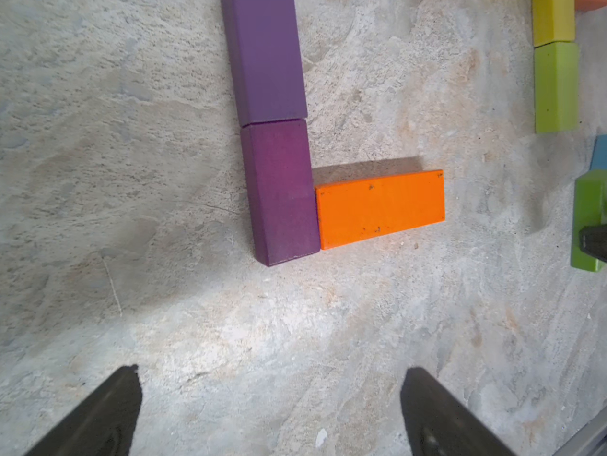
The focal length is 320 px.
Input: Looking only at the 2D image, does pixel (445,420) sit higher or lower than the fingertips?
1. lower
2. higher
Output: 1.
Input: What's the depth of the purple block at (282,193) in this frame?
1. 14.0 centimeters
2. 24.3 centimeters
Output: 1.
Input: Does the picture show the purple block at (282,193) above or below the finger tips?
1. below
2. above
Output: 2.
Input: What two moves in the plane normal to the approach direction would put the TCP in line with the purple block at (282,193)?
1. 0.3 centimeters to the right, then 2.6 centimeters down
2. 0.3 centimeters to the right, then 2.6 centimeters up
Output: 2.
